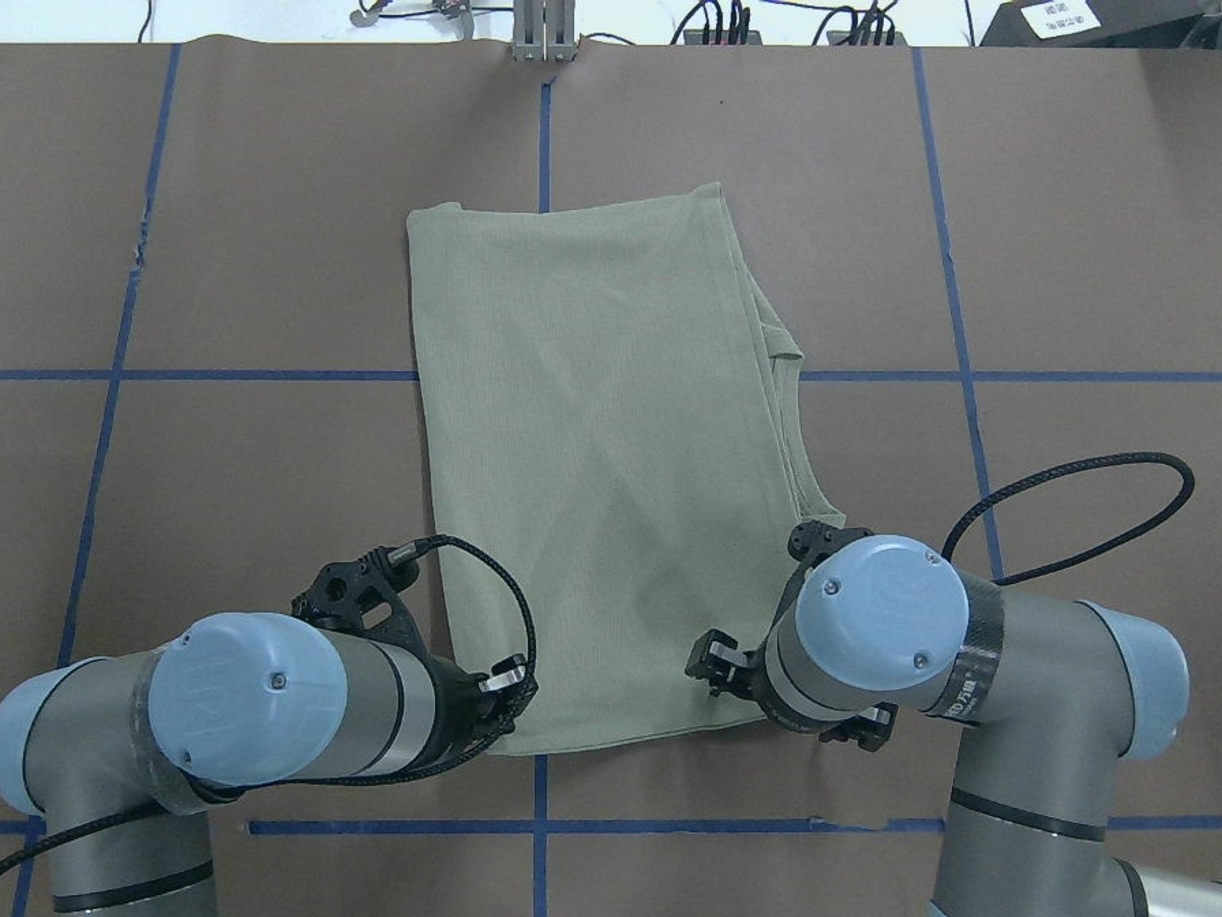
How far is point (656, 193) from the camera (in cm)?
97.4
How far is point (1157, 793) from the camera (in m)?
0.772
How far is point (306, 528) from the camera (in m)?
0.849
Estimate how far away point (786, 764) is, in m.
0.781
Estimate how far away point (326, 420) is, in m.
0.887
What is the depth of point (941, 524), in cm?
85.4
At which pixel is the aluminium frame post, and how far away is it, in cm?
(543, 30), 99.1 cm
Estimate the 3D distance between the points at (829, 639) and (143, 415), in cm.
67.7
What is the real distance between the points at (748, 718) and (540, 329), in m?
0.400
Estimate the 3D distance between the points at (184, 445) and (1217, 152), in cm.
107.7
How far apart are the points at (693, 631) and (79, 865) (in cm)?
49.8
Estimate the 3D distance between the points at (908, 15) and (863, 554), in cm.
99.6
